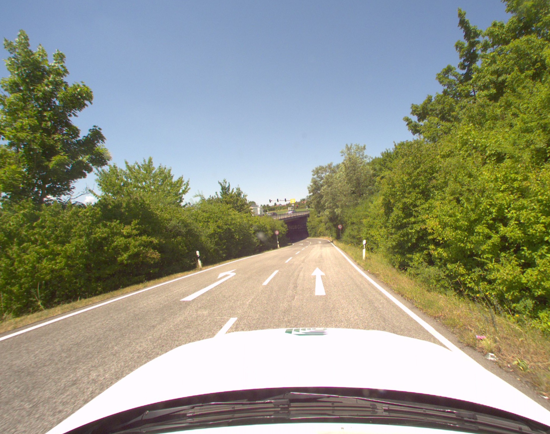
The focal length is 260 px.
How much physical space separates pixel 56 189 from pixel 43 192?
0.91 meters

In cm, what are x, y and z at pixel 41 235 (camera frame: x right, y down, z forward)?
(-650, 54, 802)

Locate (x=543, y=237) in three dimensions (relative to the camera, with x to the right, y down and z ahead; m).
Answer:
(4.58, 0.33, 3.88)

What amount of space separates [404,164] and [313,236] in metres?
60.6

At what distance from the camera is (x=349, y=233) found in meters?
23.0

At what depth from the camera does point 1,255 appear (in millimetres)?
7651

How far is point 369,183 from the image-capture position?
29.7m

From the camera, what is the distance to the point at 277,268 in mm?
11272

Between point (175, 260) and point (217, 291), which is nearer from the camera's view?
point (217, 291)

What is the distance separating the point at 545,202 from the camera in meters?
3.90

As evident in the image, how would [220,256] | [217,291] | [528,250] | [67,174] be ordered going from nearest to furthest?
[528,250] → [217,291] → [67,174] → [220,256]

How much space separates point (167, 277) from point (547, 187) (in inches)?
443

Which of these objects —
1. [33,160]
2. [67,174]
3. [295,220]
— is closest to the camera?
[33,160]

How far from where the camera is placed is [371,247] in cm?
1665

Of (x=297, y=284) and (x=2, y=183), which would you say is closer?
(x=297, y=284)

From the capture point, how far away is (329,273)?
9206 mm

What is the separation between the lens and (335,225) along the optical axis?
3944cm

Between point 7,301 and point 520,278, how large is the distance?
11.0 m

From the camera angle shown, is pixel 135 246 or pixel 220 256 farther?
pixel 220 256

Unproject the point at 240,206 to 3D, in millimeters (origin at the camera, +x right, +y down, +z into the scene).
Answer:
(-3939, -1181, 31381)

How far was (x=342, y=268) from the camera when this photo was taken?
33.4 feet

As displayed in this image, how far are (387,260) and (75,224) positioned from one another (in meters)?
12.5

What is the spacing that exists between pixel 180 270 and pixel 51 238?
584 centimetres
